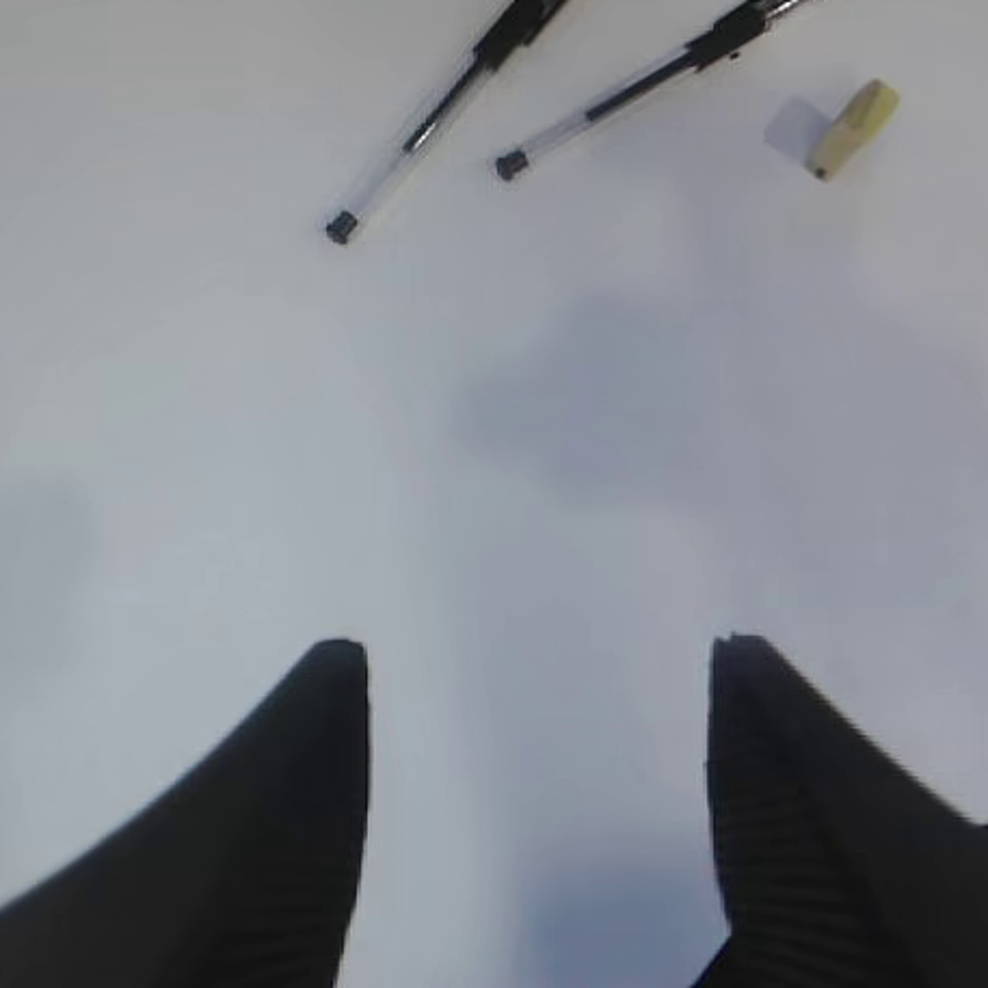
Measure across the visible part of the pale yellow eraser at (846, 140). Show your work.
Actual span ≈ 3.7 cm
Opposite edges: (820, 176), (887, 86)
Span in pixels = √((887 − 820)² + (176 − 86)²) = 112 px
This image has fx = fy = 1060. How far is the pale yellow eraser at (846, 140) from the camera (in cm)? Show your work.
Distance = focal length × actual span ÷ span in pixels = 1060 × 3.7 ÷ 112 = 35.0 cm
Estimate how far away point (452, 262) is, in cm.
35.7
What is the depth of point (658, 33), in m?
0.386
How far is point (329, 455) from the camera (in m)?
0.338
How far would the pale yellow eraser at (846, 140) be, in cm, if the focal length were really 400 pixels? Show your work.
Distance = focal length × actual span ÷ span in pixels = 400 × 3.7 ÷ 112 = 13.2 cm
